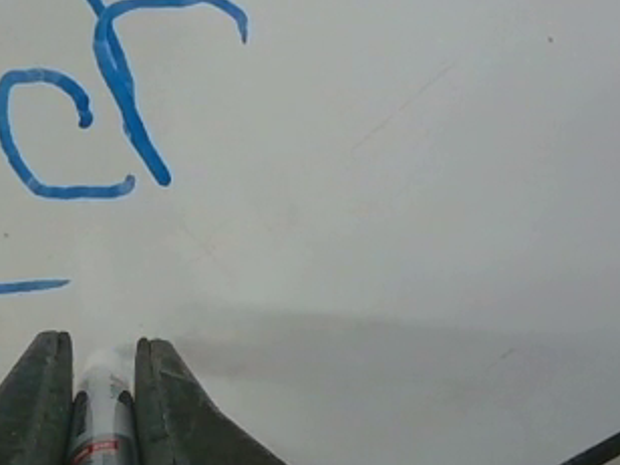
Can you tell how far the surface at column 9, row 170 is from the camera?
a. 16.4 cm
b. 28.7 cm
a
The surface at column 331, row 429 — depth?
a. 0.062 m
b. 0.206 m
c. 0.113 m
b
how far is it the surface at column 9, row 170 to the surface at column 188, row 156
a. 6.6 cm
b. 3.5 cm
b
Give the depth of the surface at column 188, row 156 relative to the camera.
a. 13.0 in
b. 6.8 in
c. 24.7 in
b
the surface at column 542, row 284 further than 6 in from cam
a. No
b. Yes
b
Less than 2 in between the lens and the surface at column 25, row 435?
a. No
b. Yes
a
